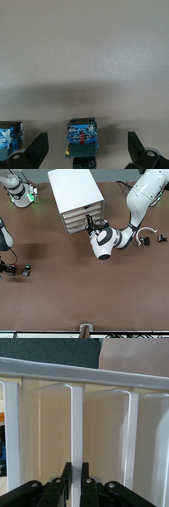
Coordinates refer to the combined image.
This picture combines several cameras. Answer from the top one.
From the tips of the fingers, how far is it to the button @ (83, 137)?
~0.7 centimetres.
